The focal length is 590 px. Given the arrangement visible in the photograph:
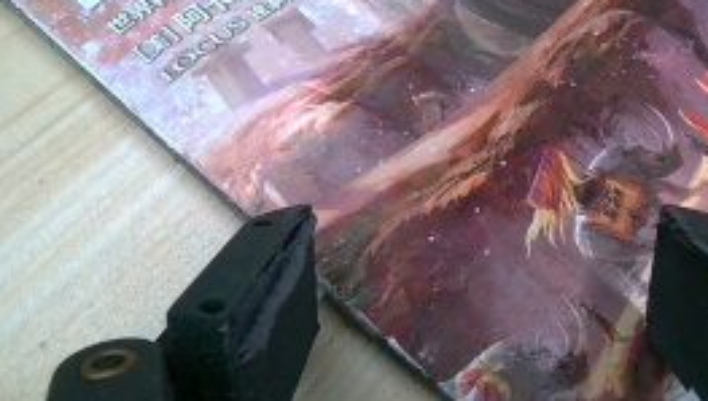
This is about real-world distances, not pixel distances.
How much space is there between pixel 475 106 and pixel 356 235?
38 millimetres

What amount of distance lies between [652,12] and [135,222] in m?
0.124

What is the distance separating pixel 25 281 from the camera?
0.372 feet

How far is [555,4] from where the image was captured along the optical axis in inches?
5.29

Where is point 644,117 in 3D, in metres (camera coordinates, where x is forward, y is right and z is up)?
(0.118, 0.062, 0.018)

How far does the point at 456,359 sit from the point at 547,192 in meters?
0.038

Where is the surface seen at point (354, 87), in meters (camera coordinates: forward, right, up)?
(0.124, 0.000, 0.024)

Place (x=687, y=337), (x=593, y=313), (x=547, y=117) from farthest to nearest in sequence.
1. (x=547, y=117)
2. (x=593, y=313)
3. (x=687, y=337)

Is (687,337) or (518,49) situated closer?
(687,337)

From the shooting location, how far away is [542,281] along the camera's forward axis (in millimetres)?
102

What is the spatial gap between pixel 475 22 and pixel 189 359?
9.9cm

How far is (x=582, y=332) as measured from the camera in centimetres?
9.7

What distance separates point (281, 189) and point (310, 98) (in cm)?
2.2

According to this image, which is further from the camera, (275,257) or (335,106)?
(335,106)

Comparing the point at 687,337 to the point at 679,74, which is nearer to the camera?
the point at 687,337

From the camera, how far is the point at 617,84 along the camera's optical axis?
123mm

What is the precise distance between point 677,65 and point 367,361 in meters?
0.095

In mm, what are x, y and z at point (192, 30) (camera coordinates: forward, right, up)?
(133, -34, 36)

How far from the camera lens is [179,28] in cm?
13.3

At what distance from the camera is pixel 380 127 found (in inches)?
4.69

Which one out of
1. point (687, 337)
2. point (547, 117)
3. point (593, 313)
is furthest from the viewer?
point (547, 117)

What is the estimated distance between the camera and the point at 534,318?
9.9 cm

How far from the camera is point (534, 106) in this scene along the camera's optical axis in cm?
12.1
